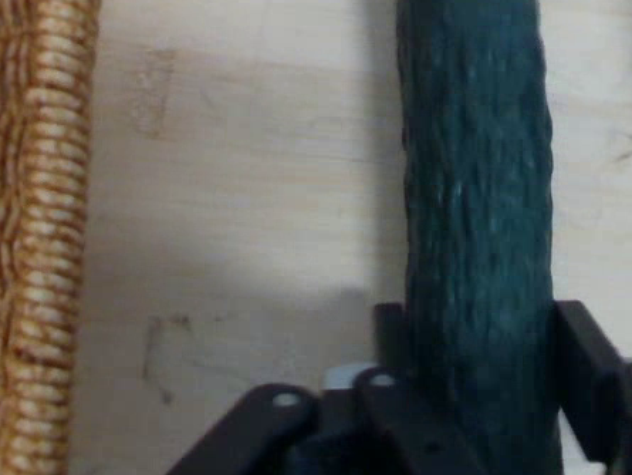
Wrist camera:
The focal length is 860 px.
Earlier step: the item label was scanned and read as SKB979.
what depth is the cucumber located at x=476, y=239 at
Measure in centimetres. 17.8 cm
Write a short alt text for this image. Close-up of a robot gripper around a dark green cucumber-like object beside a woven basket.
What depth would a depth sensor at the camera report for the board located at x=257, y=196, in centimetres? 22.2 cm
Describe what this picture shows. A long, dark green, bumpy object like a cucumber sits between black gripper fingers above a pale wooden surface, with the edge of a woven basket on the left.
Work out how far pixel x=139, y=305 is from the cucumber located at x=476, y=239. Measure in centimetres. 8.8 cm
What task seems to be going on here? The gripper seems to be picking up or placing a long green cucumber-like object near a woven basket.
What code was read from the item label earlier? The label was read as SKB979.
